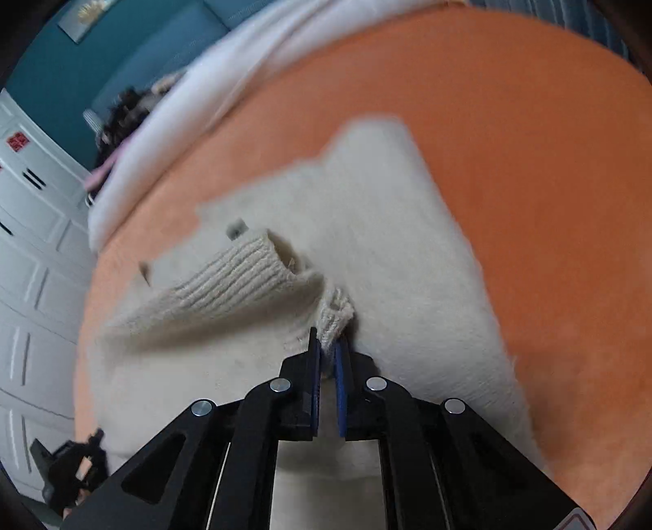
Prompt: So how far away from us is the surface at 302,462 in this picture (inches)?
Response: 3.9 inches.

Prompt: Given the ribbed sleeve cuff near 244,273 and the surface at 426,367, return the one farther from the camera.
Response: The ribbed sleeve cuff near 244,273.

Prompt: camera to the surface at 373,294 distance pls
Answer in inches.
Response: 4.8 inches.

